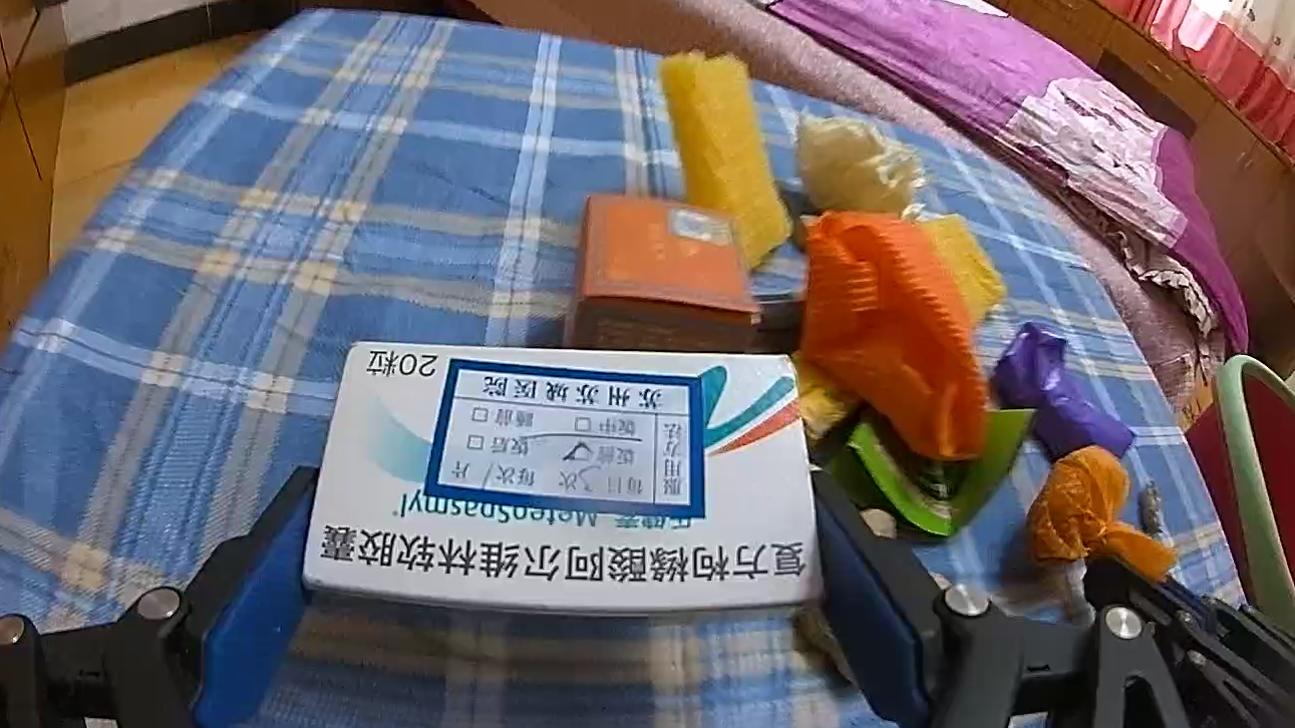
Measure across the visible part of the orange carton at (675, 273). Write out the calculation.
True span ≈ 4.5 cm
Edge pixels: (577, 270), (749, 276)
Span in the image = √((749 − 577)² + (276 − 270)²) = 172 px
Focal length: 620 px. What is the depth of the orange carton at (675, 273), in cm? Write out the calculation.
Depth = focal length × true span / span in the image = 620 × 4.5 / 172 = 16.2 cm
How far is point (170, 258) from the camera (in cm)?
18.9
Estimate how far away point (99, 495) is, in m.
0.13
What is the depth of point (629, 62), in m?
0.36
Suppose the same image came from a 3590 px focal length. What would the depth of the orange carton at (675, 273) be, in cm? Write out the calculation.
Depth = focal length × true span / span in the image = 3590 × 4.5 / 172 = 93.9 cm
